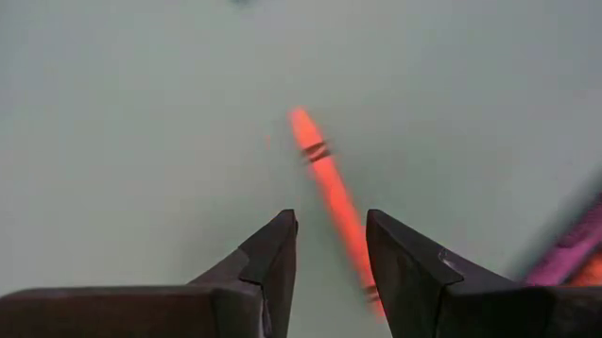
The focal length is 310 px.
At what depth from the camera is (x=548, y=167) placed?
5.92 inches

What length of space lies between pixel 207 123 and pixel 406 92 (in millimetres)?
99

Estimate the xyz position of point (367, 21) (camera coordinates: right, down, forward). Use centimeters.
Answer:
(3.3, -7.3, 15.1)

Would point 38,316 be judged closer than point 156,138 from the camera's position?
Yes

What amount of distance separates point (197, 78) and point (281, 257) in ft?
0.364

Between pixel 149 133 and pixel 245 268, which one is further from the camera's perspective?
pixel 149 133

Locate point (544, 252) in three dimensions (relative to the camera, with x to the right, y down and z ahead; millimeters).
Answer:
(118, 41, 146)

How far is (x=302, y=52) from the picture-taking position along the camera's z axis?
0.494 feet

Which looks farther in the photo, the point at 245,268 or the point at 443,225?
the point at 443,225

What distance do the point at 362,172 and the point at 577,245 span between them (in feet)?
0.346

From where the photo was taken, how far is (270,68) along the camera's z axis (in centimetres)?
15.1

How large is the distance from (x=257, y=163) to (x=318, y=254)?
0.053 m

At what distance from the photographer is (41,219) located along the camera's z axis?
144mm

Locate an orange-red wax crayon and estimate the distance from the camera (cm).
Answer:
(334, 202), 14.6 cm

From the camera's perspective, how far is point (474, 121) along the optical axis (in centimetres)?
15.0

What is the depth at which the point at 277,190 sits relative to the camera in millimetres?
148

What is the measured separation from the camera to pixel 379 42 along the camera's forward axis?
151 millimetres

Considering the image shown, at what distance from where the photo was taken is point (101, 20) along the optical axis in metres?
0.152
